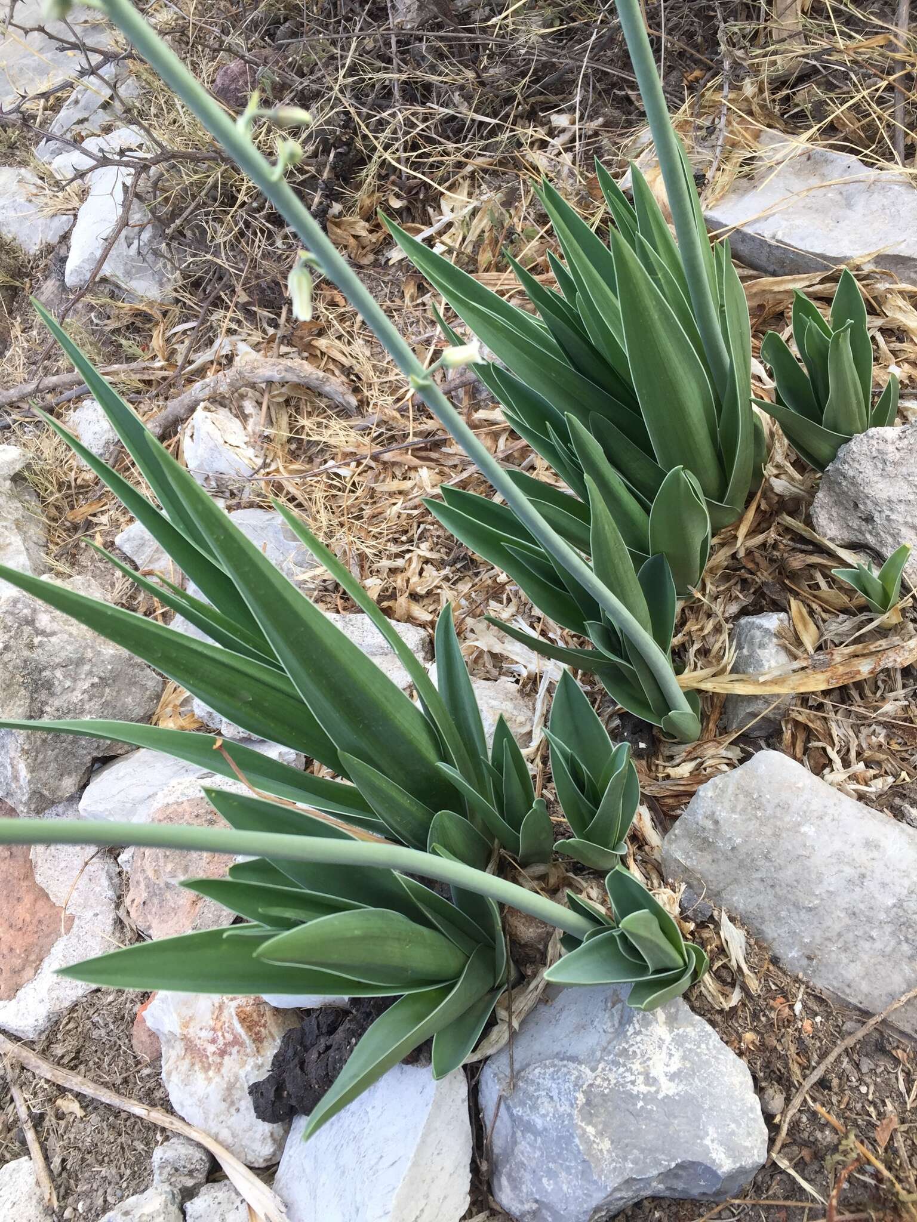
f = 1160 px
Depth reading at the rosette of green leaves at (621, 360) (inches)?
34.1
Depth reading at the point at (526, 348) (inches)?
34.5
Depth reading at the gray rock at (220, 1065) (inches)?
35.6
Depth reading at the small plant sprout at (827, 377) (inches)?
34.5
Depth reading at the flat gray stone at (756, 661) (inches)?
34.6
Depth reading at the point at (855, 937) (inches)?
29.8
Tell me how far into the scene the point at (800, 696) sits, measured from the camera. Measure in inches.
34.5
